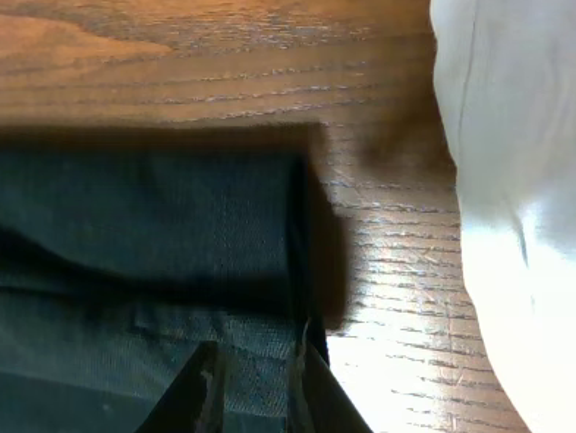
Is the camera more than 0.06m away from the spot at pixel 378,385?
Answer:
Yes.
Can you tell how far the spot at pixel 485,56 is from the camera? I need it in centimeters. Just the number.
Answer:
11.4
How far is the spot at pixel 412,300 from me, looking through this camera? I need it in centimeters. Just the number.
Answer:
14.0
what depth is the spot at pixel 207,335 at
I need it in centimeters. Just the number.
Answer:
14.8
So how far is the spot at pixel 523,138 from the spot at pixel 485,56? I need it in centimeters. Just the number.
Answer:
2.2
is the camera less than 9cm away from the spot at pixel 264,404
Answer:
No.
